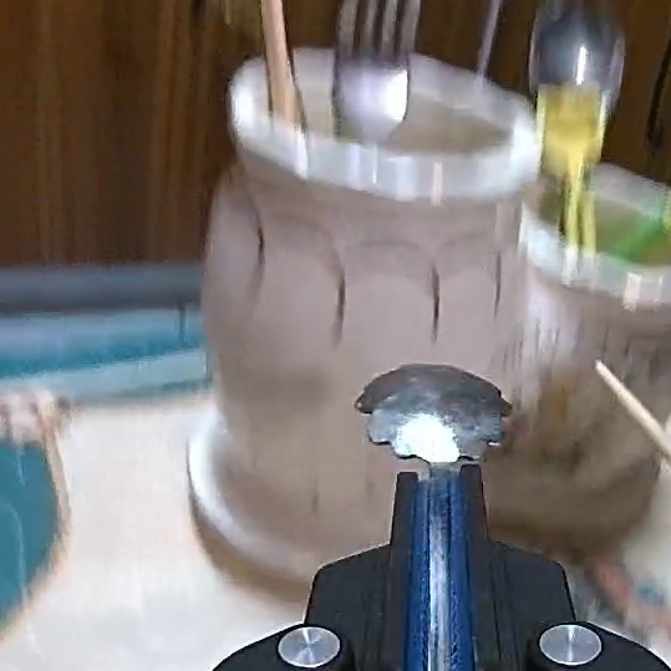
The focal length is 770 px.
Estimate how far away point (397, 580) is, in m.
0.094
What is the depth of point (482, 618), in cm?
8.6
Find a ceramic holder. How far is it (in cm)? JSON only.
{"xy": [355, 264], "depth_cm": 18.1}
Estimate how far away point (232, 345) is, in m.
0.202
